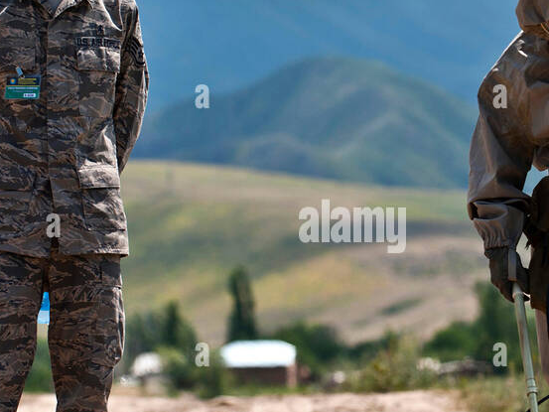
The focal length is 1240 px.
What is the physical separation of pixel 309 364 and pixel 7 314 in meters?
40.9

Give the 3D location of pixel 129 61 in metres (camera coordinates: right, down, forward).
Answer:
(-0.59, -0.59, 5.22)

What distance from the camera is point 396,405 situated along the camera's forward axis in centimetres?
1317

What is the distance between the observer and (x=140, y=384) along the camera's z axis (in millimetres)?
27911

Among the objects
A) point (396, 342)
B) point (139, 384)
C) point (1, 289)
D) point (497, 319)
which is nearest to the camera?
point (1, 289)

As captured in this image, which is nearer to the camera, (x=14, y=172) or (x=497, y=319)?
(x=14, y=172)

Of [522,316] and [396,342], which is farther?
[396,342]

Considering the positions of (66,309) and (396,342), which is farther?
(396,342)

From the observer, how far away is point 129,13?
5.23 meters

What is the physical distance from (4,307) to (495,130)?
2.10m

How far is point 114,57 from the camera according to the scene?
5010mm

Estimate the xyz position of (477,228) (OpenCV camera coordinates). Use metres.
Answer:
(0.87, 0.10, 5.30)

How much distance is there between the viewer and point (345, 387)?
1751 cm

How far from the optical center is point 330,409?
43.8 feet

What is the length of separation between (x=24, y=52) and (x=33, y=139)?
34 cm

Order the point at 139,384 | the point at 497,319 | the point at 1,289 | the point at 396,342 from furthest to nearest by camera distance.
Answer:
1. the point at 497,319
2. the point at 139,384
3. the point at 396,342
4. the point at 1,289

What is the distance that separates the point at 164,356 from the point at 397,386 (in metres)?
15.9

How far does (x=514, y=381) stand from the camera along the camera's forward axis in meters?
12.4

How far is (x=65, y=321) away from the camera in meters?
4.79

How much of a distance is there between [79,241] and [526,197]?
1.83 meters

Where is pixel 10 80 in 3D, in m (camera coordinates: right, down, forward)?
(-1.00, -0.47, 4.85)

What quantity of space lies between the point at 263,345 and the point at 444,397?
29598mm

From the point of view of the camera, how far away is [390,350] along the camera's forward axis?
55.1ft
